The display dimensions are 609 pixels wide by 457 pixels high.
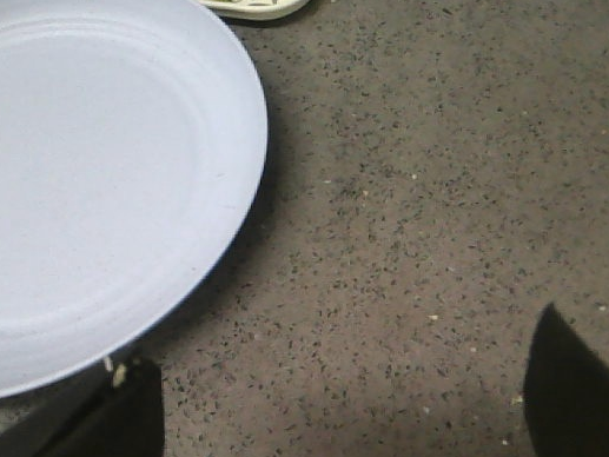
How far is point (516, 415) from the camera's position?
0.226m

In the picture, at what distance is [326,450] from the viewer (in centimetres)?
22.3

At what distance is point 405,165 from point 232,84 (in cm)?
9.3

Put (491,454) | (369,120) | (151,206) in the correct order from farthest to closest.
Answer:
(369,120) > (151,206) > (491,454)

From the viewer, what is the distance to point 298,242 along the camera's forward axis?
0.872 ft

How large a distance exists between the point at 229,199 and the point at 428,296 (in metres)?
0.097

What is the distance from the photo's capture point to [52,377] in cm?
20.9

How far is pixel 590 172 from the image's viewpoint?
10.90 inches

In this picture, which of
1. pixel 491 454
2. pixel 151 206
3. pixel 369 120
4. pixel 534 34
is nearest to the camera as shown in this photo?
pixel 491 454

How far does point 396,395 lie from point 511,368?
0.160ft

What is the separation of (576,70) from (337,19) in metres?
0.134

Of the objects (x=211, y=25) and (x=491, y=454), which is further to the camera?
(x=211, y=25)

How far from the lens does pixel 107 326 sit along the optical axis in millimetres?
236

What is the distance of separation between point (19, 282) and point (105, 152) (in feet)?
0.238

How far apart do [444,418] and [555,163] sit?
0.137 meters

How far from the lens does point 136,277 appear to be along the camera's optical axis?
0.829ft

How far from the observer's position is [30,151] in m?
0.291

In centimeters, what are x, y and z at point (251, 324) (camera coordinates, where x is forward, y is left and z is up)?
(24.8, 2.3, -4.1)

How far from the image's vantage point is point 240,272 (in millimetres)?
260

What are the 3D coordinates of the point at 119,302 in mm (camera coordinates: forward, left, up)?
(247, 77, -31)

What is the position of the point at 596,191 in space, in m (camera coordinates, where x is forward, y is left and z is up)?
(0.272, -0.139, 0.018)

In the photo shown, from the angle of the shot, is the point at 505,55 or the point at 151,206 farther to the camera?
the point at 505,55

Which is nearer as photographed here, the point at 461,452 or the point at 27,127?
the point at 461,452
